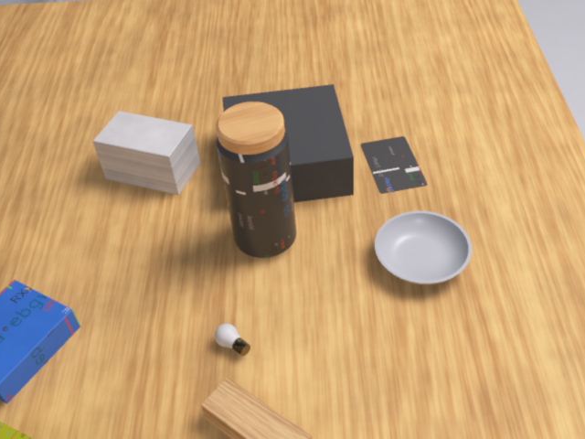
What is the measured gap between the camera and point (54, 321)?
609 millimetres

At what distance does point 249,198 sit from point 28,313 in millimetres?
221

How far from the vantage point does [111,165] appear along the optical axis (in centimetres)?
75.4

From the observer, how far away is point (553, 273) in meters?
0.643

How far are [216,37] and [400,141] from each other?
0.337 meters

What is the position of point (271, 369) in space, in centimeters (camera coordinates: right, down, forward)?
(-1.8, 12.9, 59.2)

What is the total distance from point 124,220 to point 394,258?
286mm

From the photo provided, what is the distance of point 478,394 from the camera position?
0.561 meters

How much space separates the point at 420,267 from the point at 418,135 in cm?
20.3

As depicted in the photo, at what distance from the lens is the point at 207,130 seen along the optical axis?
82.6 centimetres

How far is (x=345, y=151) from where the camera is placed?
27.57 inches

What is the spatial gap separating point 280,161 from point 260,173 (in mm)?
21

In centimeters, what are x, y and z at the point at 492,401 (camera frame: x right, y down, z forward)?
(16.4, 15.0, 55.6)

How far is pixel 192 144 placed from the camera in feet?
2.474

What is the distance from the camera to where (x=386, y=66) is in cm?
89.6

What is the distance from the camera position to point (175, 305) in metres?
0.646

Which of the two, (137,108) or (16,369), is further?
(137,108)

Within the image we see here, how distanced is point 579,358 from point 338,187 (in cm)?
28.8

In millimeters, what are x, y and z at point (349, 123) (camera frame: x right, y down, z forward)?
(69, -116, 819)
